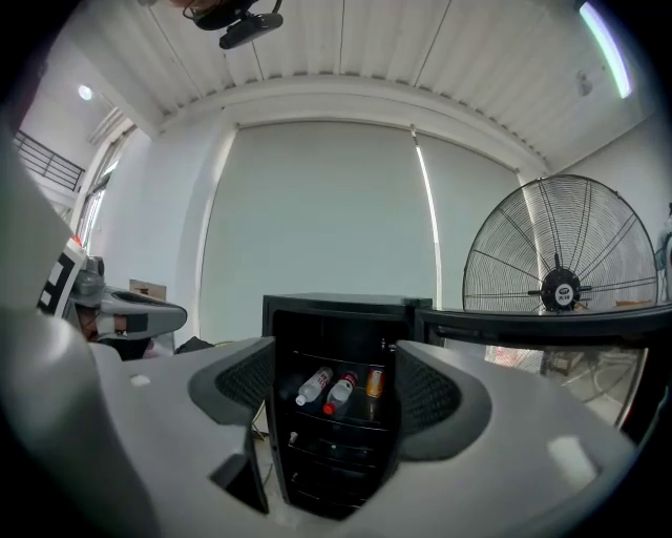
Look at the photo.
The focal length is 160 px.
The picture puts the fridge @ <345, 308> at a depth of 36.1 centimeters.
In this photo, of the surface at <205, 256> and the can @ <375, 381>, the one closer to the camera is the can @ <375, 381>.
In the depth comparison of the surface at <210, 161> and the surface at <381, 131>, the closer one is the surface at <210, 161>.
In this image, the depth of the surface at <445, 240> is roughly 109.7 centimeters.
